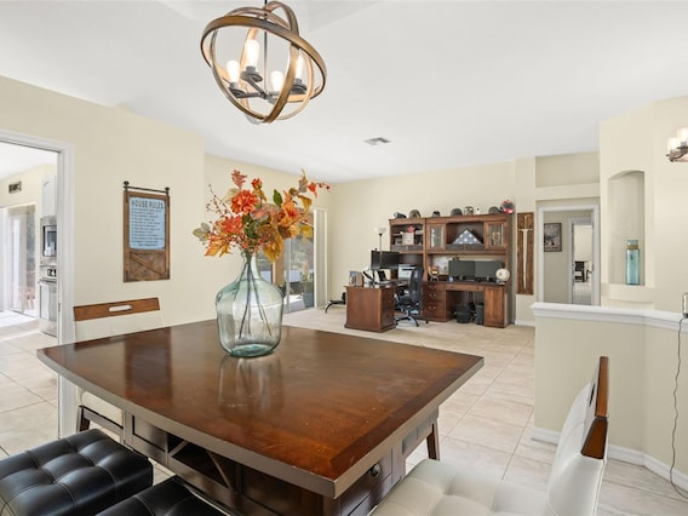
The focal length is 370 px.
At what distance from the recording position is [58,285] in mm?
3094

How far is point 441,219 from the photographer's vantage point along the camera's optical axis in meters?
7.03

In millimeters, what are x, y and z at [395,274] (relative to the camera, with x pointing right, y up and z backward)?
(1109, -347, -7785)

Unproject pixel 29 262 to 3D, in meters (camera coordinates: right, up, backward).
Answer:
(-5.84, -0.08, -7.09)

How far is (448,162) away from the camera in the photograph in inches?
266

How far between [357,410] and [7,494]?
1.24 m

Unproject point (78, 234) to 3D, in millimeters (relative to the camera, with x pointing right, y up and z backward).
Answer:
(-2207, 197, -3150)

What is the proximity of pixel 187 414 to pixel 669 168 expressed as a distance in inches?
195

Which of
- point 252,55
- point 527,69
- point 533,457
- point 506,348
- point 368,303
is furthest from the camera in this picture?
point 368,303

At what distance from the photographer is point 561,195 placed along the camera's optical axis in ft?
19.6

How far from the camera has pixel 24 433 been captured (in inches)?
110

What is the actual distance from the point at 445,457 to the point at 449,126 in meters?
3.91

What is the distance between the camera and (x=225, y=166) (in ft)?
21.2

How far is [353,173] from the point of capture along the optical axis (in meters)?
7.72

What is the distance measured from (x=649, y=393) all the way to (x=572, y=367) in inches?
16.0

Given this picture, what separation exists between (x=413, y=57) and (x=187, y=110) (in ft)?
8.57

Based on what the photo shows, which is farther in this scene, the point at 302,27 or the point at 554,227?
the point at 554,227

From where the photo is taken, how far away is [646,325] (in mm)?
2125

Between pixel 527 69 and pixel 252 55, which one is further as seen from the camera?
pixel 527 69

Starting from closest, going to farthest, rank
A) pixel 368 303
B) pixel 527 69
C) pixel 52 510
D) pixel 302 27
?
pixel 52 510
pixel 302 27
pixel 527 69
pixel 368 303

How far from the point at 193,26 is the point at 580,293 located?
9.95 meters

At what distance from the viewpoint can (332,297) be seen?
8.85 meters

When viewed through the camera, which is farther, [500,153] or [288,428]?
[500,153]
